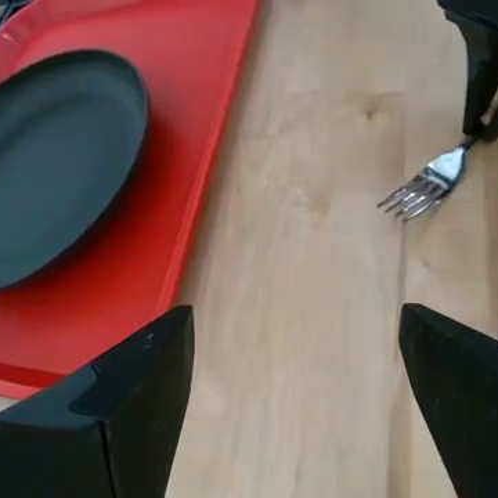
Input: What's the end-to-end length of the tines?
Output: 5.9 centimetres.
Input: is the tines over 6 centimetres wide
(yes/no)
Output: No.
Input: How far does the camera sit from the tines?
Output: 28.1 centimetres.
